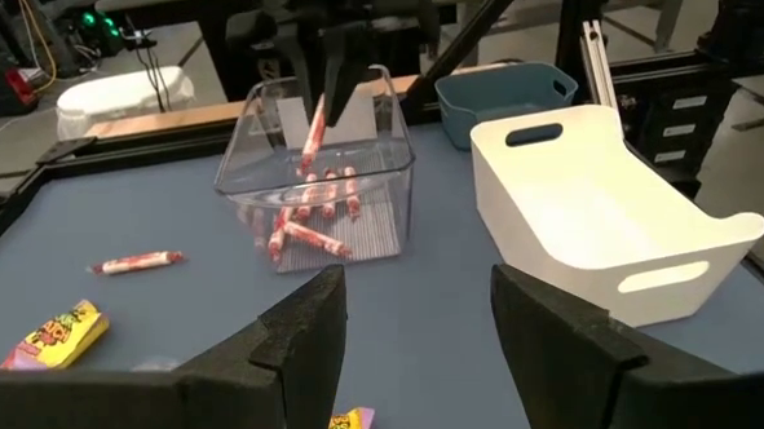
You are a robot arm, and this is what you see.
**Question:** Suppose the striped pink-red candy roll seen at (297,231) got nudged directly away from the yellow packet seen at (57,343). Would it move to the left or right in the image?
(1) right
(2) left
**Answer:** 1

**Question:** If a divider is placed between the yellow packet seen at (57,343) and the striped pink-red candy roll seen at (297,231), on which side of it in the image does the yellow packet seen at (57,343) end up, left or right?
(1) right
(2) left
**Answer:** 2

